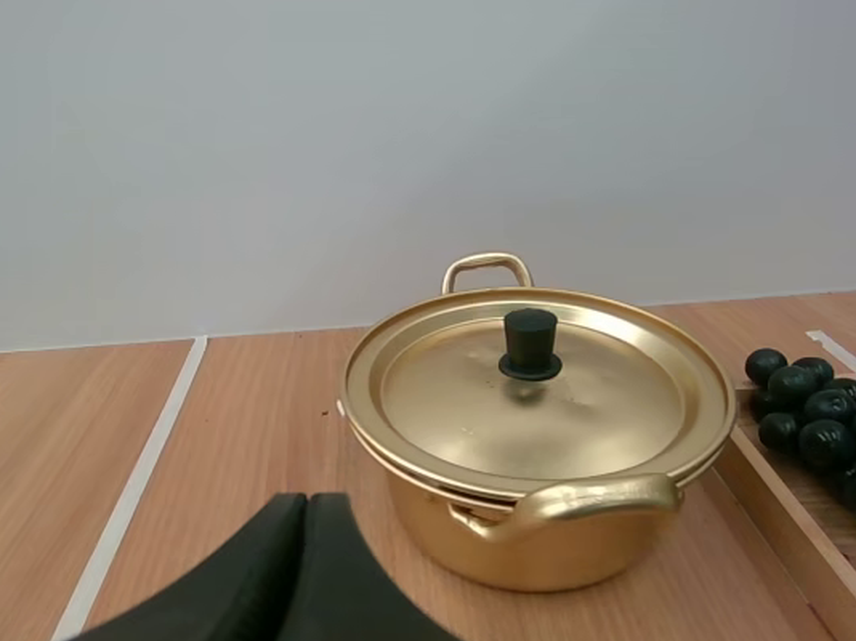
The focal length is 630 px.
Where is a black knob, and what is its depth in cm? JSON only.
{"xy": [528, 340], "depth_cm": 26.4}
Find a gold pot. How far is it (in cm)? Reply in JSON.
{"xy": [549, 547], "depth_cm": 23.7}
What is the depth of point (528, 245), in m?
0.467
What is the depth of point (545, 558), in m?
0.243
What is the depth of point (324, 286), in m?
0.483
